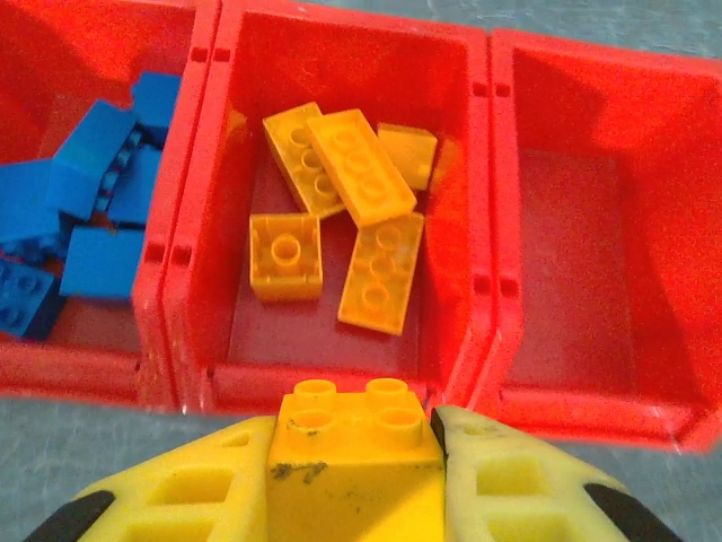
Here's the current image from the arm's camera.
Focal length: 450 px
Query: Would you say the yellow brick at (x=344, y=480) sits under 3 centimetres away from the camera?
A. No B. Yes
Result: A
Query: Would point (x=61, y=160) be farther from the viewpoint than point (x=139, y=51)?
A. Yes B. No
Result: B
Query: Depth of point (x=492, y=60) from the viewer?
A. 67.1 centimetres B. 44.5 centimetres C. 19.6 centimetres D. 29.5 centimetres
Result: C
Query: Is it point (x=503, y=274) or point (x=417, y=235) that's closer to the camera?
A. point (x=503, y=274) B. point (x=417, y=235)
Result: A
Query: Give me the range from the camera to point (x=569, y=147).
A. 8.6 centimetres B. 15.2 centimetres C. 26.8 centimetres
Result: C
Query: Compute the depth of point (x=298, y=90) in camera coordinates.
A. 16.3 centimetres B. 23.6 centimetres C. 11.2 centimetres
Result: B
Query: distance from point (x=492, y=60) to the yellow brick at (x=344, y=480)?
A. 34.1 centimetres B. 18.8 centimetres
Result: B
